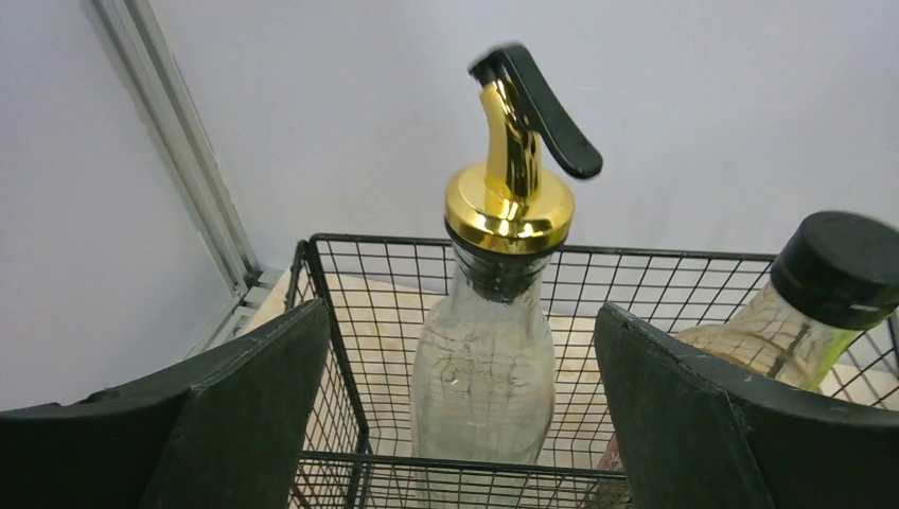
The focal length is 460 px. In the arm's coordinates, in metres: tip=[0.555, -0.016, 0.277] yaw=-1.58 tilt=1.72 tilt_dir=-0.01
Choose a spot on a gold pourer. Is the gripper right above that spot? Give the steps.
Gold pourer: pixel (509, 207)
Going straight down, the gripper lands at: (456, 314)
Gap right in the image ≈ 0.013 m
Gap up in the image ≈ -0.005 m (measured parallel to the ground, though from here the point appears above the landing spot)
Image right, in the arm's axes = (cos(yaw), sin(yaw)) = (cos(-1.58), sin(-1.58)) = (-0.009, -1.000)
Image up, in the arm's axes = (-sin(yaw), cos(yaw)) = (1.000, -0.009)
Move = gap right · image right + gap up · image up = 0.013 · (-0.009, -1.000) + (-0.005) · (1.000, -0.009) = (-0.005, -0.013) m
Target = tip + move = (0.555, -0.016) + (-0.005, -0.013) = (0.550, -0.029) m
Length of the move = √((-0.005)² + (-0.013)²) = 0.014 m
Lined up (within 0.02 m)? 0.014 < 0.02, so yes
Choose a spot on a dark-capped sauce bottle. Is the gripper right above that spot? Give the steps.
Dark-capped sauce bottle: pixel (816, 297)
Going straight down, the gripper lands at: (456, 314)
Gap right in the image ≈ 0.104 m
Gap up in the image ≈ -0.009 m (measured parallel to the ground, though from here the point appears above the landing spot)
Image right, in the arm's axes = (cos(yaw), sin(yaw)) = (cos(-1.58), sin(-1.58)) = (-0.009, -1.000)
Image up, in the arm's axes = (-sin(yaw), cos(yaw)) = (1.000, -0.009)
Move = gap right · image right + gap up · image up = 0.104 · (-0.009, -1.000) + (-0.009) · (1.000, -0.009) = (-0.010, -0.104) m
Target = tip + move = (0.555, -0.016) + (-0.010, -0.104) = (0.545, -0.120) m
Length of the move = √((-0.010)² + (-0.104)²) = 0.104 m
Lined up (within 0.02 m)? 0.104 ≥ 0.02, so no
